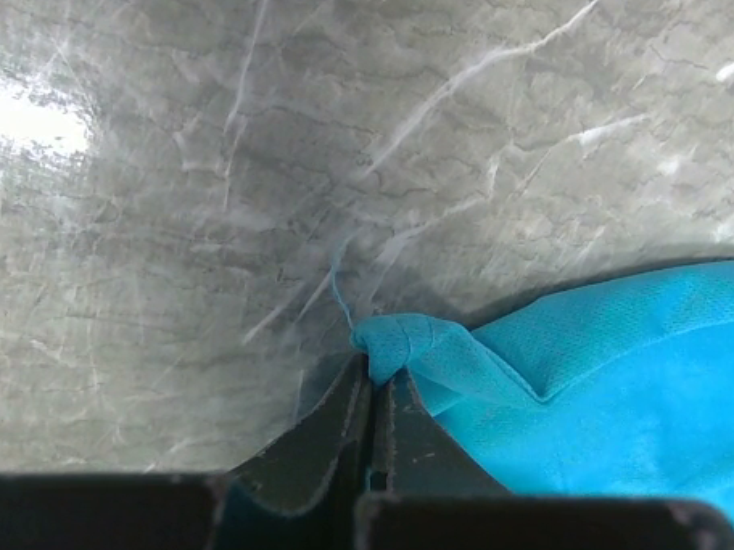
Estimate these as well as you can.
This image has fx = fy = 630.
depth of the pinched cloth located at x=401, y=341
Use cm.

14.3

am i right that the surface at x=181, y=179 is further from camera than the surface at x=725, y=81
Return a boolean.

false

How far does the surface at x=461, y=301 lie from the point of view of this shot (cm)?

18.5

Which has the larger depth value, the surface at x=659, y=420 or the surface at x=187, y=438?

surface at x=659, y=420

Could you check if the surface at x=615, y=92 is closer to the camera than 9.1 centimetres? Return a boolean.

false

